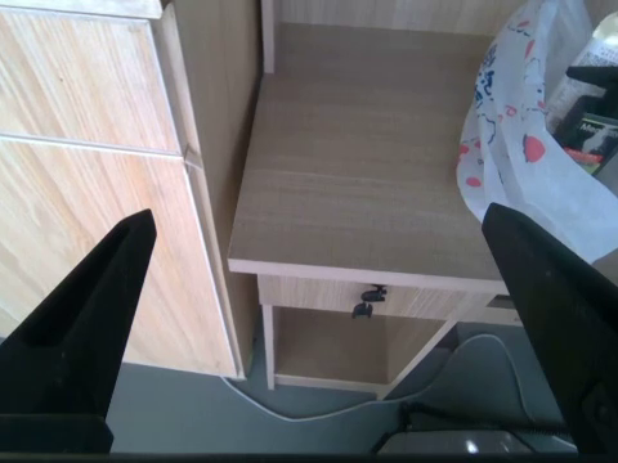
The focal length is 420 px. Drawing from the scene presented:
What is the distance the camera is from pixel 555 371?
10.2 centimetres

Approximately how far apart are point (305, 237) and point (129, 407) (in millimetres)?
800

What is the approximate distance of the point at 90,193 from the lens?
1.465 ft

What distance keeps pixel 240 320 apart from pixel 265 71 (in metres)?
0.431

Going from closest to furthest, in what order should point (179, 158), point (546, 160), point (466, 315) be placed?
point (179, 158) → point (546, 160) → point (466, 315)

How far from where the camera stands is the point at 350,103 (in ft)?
2.019

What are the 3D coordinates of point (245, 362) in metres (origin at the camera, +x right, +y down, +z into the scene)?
(-0.147, 0.298, 0.965)

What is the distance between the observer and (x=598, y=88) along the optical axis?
0.480 m

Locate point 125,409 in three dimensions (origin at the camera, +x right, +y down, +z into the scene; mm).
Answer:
(-445, 433, 1002)

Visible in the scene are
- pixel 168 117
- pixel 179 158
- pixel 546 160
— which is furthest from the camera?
pixel 546 160

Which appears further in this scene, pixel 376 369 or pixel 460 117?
pixel 376 369

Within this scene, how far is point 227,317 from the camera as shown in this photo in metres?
0.705

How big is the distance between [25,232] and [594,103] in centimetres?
68.9

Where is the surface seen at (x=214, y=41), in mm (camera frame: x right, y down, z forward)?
(-90, -178, 401)

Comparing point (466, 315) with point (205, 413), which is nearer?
point (466, 315)

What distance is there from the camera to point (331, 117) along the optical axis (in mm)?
596

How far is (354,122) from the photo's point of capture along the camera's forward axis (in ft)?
1.943

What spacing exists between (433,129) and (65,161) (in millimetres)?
454

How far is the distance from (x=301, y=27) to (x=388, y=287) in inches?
18.37

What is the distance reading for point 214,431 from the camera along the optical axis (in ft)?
3.253

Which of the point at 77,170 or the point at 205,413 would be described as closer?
the point at 77,170

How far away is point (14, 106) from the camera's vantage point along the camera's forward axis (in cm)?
35.4

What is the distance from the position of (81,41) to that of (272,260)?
262 mm
